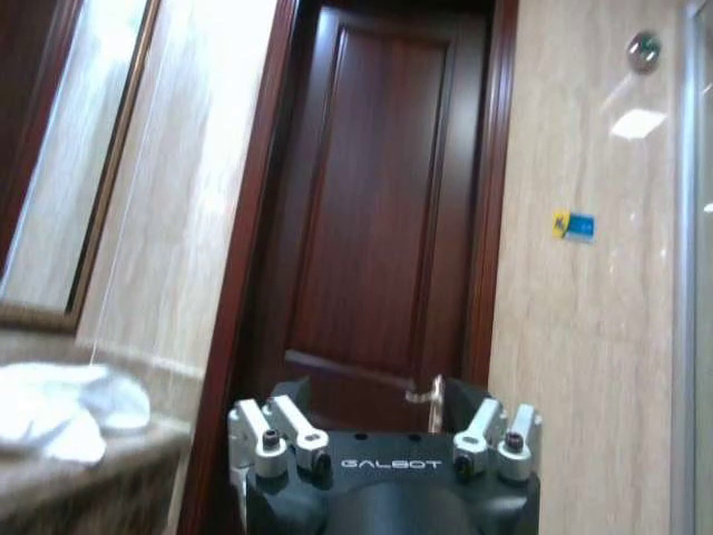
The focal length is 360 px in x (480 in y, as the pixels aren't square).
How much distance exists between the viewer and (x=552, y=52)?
1.184 m

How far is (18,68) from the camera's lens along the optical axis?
4.539 ft

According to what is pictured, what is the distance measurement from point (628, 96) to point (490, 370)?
0.804 m

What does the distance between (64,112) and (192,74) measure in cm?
44.7

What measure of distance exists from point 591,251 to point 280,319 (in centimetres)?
97.3

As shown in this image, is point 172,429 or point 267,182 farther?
point 267,182

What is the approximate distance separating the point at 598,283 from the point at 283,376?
977mm

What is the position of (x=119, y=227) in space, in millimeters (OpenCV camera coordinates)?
(-782, -111, 1161)

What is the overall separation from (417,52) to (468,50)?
0.184 m

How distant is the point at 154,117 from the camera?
1.229 metres

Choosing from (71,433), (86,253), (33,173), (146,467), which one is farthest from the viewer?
(33,173)

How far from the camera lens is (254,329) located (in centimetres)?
118.6

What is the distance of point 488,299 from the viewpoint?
41.27 inches

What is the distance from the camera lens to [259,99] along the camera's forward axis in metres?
1.191

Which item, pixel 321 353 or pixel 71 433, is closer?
pixel 71 433

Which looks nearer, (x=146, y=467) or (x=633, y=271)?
(x=146, y=467)

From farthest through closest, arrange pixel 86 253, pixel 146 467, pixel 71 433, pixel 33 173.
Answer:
pixel 33 173, pixel 86 253, pixel 146 467, pixel 71 433

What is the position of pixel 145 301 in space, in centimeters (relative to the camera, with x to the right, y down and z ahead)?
(-67.3, 6.4, 111.8)

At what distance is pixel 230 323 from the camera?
107.0 centimetres

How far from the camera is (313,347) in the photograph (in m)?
1.172

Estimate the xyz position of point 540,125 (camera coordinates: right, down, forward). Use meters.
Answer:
(0.569, -0.354, 1.146)

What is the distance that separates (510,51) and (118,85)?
4.355 feet

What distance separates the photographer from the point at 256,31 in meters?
1.256
